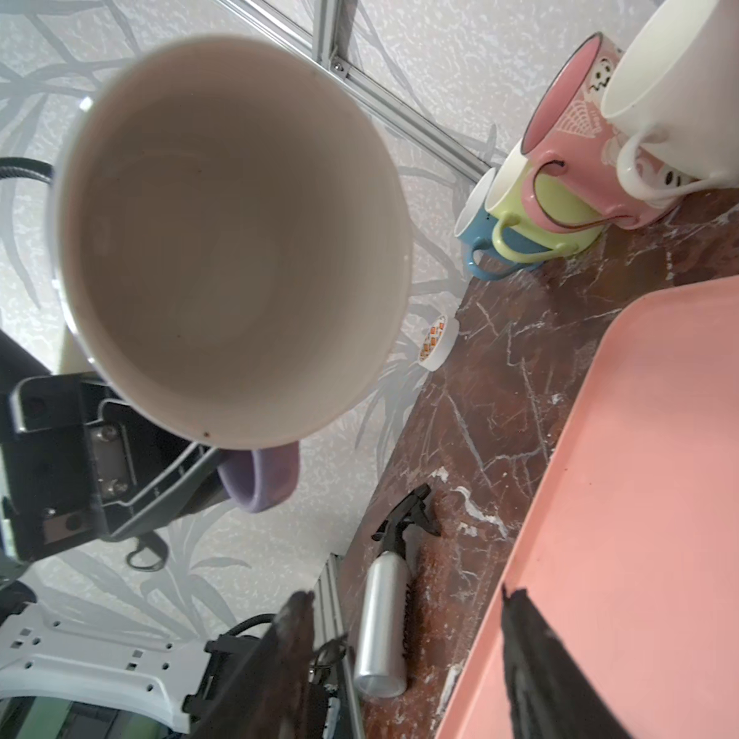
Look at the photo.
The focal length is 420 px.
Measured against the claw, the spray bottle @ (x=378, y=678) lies left.
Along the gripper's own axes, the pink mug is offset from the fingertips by 12.9 cm right, 9.0 cm up and 28.0 cm forward.
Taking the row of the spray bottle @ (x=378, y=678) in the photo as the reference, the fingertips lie above it.
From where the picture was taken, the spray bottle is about 36.0 cm away.
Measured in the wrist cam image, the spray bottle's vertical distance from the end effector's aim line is 29.5 cm down.
